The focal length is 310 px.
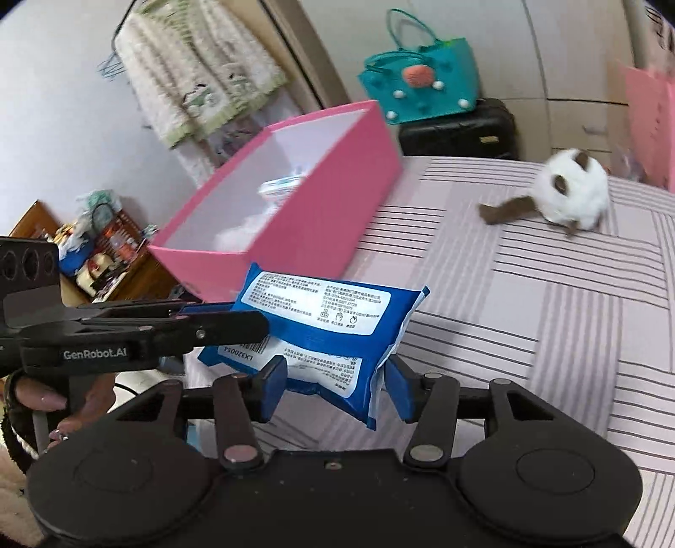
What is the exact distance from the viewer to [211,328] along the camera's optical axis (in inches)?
5.88

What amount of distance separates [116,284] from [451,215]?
49.87 inches

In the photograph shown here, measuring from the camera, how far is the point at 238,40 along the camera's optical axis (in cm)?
88.0

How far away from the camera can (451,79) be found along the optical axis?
0.657m

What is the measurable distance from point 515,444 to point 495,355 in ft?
0.591

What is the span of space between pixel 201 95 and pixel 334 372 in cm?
114.9

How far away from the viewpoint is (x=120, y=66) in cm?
89.5

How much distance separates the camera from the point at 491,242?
27.8cm

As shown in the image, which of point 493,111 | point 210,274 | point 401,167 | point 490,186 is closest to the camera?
point 210,274

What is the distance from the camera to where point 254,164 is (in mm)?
459

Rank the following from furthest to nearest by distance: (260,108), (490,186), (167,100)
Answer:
(260,108) > (167,100) > (490,186)

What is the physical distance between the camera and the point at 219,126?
973 mm

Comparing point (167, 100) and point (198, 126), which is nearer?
point (167, 100)

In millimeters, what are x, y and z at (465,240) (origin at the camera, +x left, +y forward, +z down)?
(-133, 294, -53)

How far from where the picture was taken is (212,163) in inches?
43.04

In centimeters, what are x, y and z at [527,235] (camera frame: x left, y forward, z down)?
(-19.1, 26.4, -5.7)

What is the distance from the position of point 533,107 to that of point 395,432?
1074 mm

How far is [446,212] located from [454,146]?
0.610m

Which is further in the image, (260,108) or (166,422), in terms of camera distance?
(260,108)

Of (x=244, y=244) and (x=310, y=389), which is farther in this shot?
(x=244, y=244)

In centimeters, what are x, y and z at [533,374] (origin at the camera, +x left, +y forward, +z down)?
(-14.4, 18.8, 5.9)

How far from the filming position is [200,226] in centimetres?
39.9

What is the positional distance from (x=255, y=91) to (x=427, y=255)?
1.129 metres
